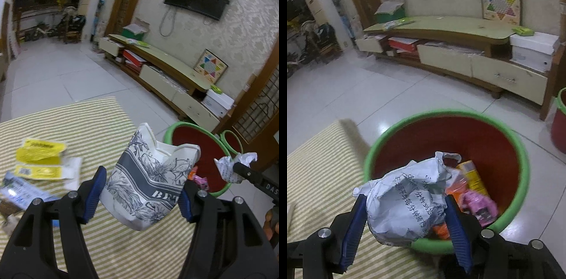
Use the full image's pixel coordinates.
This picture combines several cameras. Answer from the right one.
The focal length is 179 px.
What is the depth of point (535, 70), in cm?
65.3
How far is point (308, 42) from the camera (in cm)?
239.7
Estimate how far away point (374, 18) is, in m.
1.816
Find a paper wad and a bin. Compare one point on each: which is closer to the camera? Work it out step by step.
Paper wad: pixel (409, 203), depth ≈ 10.2 cm
Bin: pixel (525, 174), depth ≈ 19.6 cm
Depths: 10.2 < 19.6
Closer: paper wad
